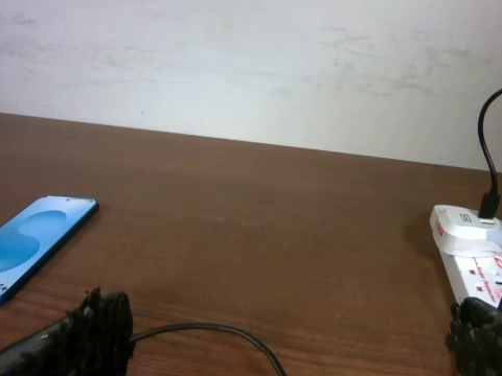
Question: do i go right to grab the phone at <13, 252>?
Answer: no

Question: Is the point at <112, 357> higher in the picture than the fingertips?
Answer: no

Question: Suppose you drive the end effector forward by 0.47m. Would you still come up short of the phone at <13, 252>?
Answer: no

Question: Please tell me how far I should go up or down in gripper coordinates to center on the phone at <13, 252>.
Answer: 0.124m down

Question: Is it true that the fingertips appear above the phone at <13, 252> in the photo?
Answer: no

